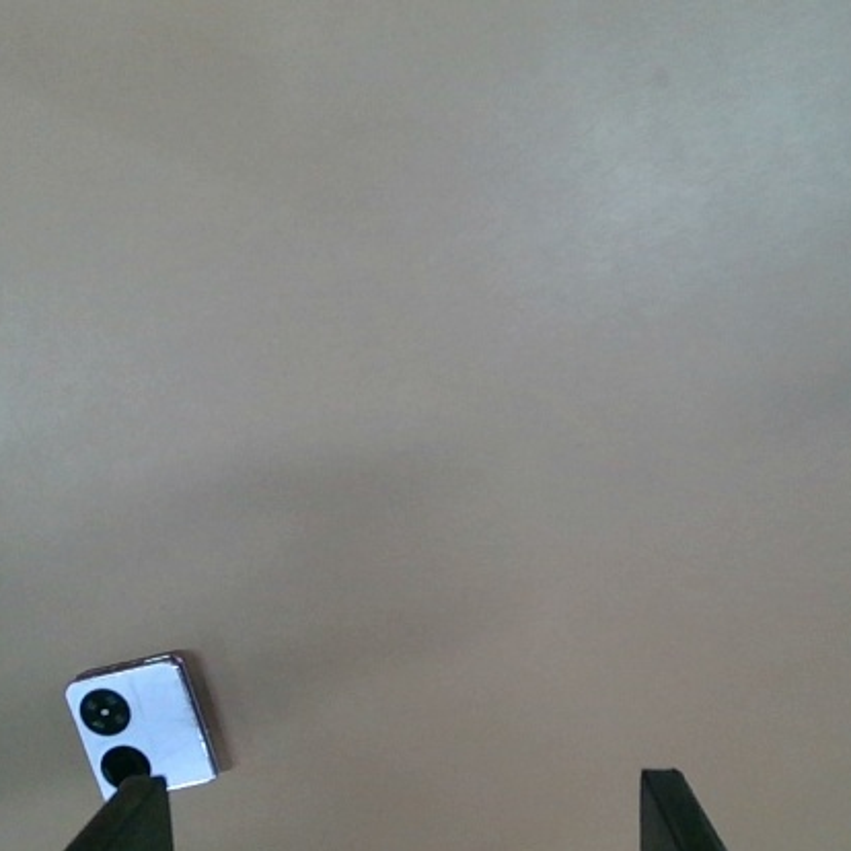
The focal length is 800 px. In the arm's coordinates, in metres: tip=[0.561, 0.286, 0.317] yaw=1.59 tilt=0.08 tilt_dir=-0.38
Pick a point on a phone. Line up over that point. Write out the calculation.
Phone: pixel (142, 724)
Spot straight below the gripper: (453, 493)
Gap right in the image ≈ -0.193 m
Gap up in the image ≈ -0.140 m
Image right, in the arm's axes = (cos(yaw), sin(yaw)) = (cos(1.59), sin(1.59)) = (-0.019, 1.000)
Image up, in the arm's axes = (-sin(yaw), cos(yaw)) = (-1.000, -0.019)
Move = gap right · image right + gap up · image up = -0.193 · (-0.019, 1.000) + (-0.140) · (-1.000, -0.019) = (0.144, -0.190) m
Goal = tip + move = (0.561, 0.286) + (0.144, -0.190) = (0.705, 0.096) m
Distance to move = √(0.144² + (-0.190)²) = 0.238 m
Already lined up (within 0.02 m)? 0.238 ≥ 0.02, so no
